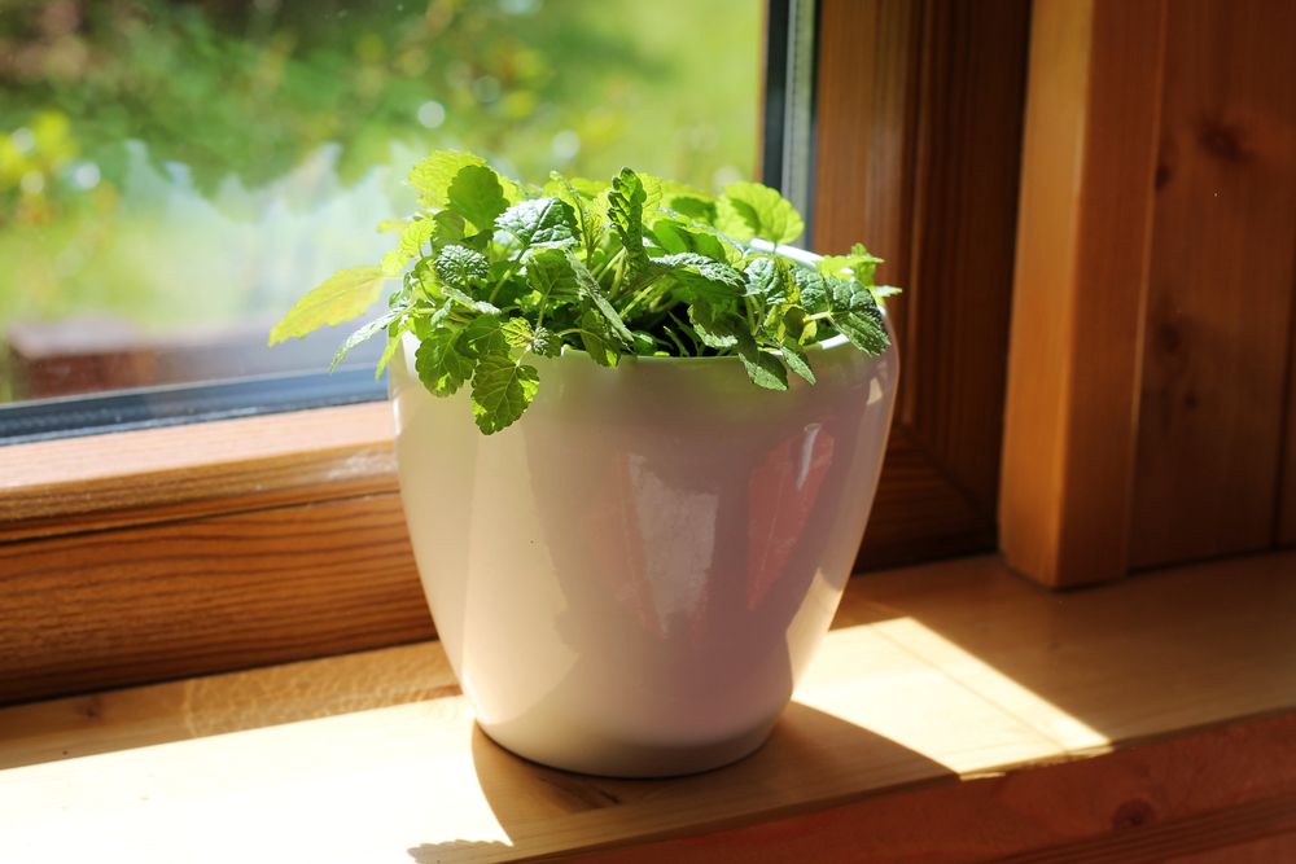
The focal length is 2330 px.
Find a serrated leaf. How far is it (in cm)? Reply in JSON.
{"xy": [331, 302], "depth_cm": 68.9}
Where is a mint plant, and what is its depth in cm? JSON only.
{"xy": [591, 280], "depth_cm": 66.0}
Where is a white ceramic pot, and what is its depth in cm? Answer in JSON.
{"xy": [640, 547], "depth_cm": 66.9}
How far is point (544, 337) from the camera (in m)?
0.649
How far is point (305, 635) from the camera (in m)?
0.829
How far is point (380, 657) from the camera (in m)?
0.834
